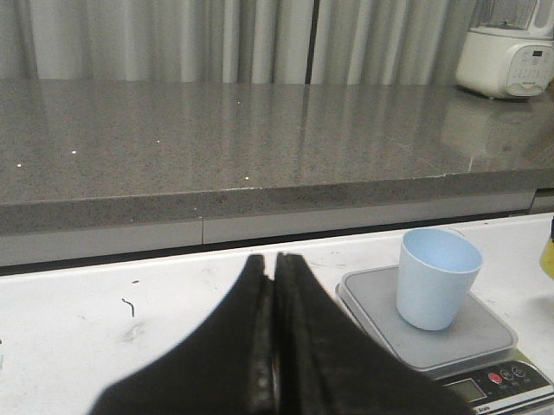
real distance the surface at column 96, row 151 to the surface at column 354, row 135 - 18.0 in
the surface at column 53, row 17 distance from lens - 38.9 in
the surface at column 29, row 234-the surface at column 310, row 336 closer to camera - The surface at column 310, row 336
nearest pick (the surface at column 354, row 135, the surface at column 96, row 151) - The surface at column 96, row 151
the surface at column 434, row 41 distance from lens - 50.5 in
